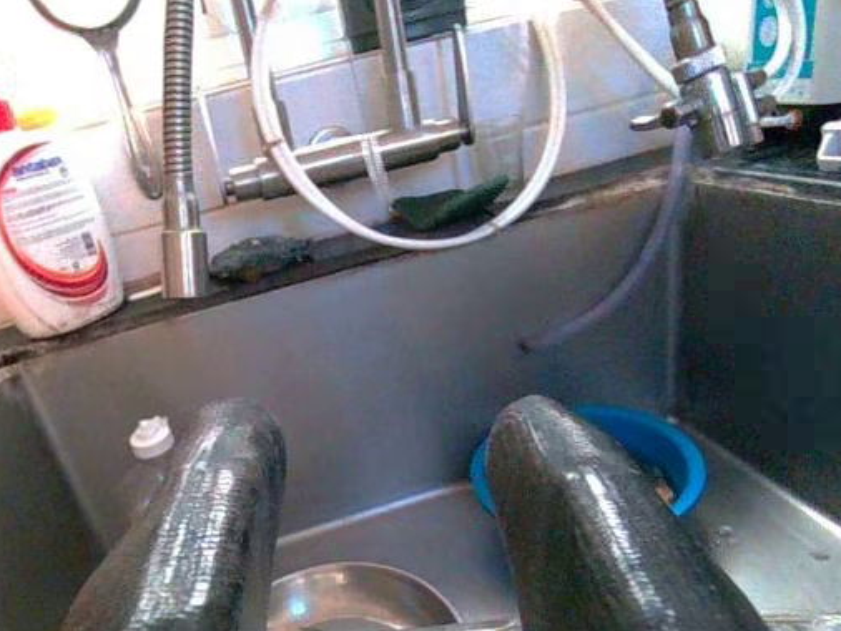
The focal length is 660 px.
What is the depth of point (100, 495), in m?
0.495
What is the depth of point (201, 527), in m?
0.065
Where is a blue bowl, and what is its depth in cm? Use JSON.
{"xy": [652, 439], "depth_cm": 50.2}
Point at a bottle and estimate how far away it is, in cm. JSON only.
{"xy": [42, 234], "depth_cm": 44.1}
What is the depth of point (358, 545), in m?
0.527
